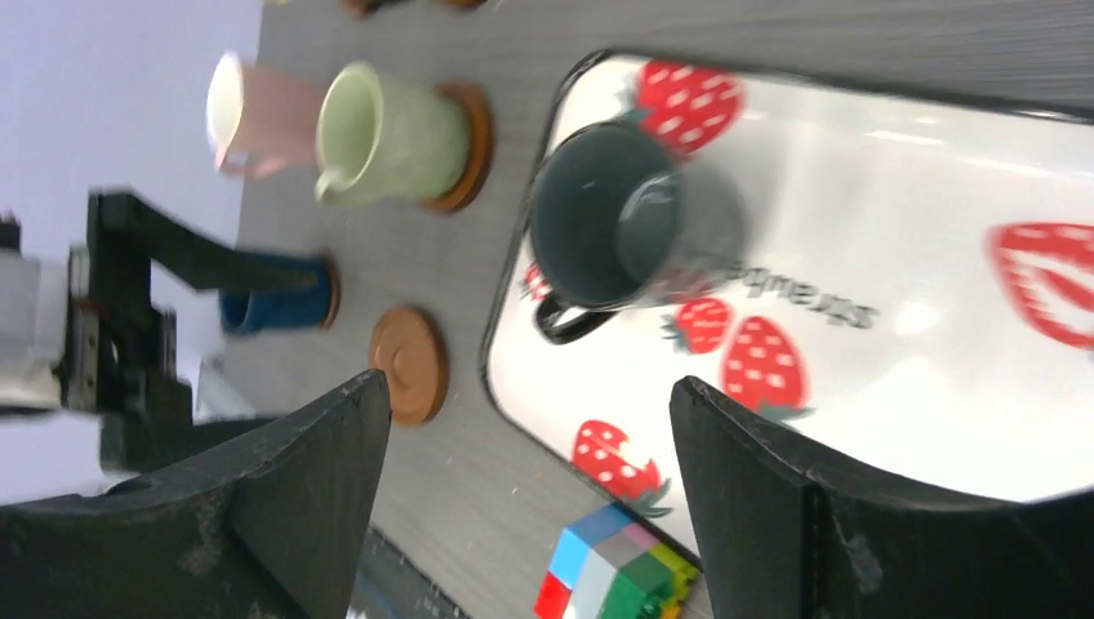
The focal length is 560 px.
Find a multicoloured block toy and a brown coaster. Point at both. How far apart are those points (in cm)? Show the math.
Multicoloured block toy: pixel (621, 577), depth ≈ 29.4 cm
Brown coaster: pixel (408, 353), depth ≈ 50.6 cm
Gap in the image plane ≈ 19.3 cm
Depth gap = 50.6 − 29.4 = 21.2 cm
Distance = √(gap in the image plane² + depth gap²) = √(19.3² + 21.2²) = 28.7 cm
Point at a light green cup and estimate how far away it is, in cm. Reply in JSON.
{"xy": [392, 138], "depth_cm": 38.8}
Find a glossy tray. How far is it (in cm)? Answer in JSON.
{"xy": [894, 332], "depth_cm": 26.3}
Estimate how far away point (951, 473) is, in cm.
24.9
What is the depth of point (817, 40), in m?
0.286
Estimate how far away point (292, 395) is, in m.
0.675
